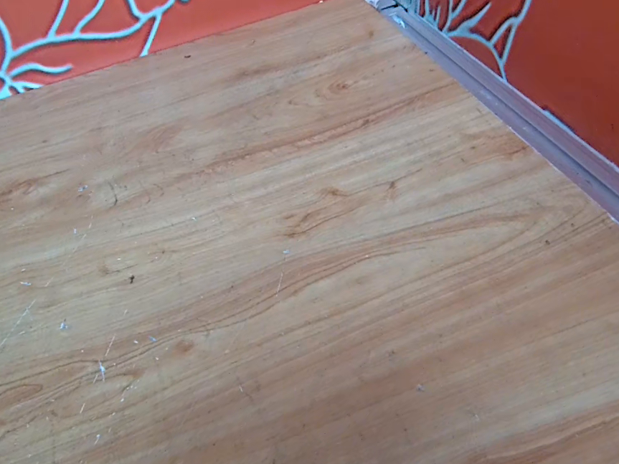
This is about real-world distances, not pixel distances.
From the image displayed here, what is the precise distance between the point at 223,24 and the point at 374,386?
430mm

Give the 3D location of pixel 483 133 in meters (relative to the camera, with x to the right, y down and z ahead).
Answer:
(0.123, -0.067, 0.363)

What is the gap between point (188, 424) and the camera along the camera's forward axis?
23.4 centimetres

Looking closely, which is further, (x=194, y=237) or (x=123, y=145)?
(x=123, y=145)

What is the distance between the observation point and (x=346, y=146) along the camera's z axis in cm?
36.5

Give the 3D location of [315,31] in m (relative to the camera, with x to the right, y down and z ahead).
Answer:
(0.003, -0.185, 0.484)

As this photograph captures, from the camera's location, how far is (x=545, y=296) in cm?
27.0

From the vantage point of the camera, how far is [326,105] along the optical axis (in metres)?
0.400

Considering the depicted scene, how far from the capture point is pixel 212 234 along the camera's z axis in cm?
31.7

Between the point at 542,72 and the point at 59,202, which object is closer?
the point at 59,202

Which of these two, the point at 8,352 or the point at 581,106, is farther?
the point at 581,106

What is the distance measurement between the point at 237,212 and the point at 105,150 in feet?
0.464

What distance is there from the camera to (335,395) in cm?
24.0

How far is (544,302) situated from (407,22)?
384mm

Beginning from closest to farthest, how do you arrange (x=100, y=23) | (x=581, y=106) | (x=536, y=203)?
(x=536, y=203), (x=581, y=106), (x=100, y=23)

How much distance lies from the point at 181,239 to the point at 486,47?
0.362 m

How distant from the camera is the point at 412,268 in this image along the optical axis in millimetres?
288

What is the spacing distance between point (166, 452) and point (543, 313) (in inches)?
8.02

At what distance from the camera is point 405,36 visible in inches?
18.19

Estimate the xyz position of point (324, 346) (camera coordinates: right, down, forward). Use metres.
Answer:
(0.006, 0.057, 0.259)

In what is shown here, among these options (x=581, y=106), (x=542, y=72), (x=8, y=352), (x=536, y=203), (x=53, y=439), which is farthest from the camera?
(x=542, y=72)

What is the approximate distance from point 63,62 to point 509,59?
447 millimetres

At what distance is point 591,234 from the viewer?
296 millimetres
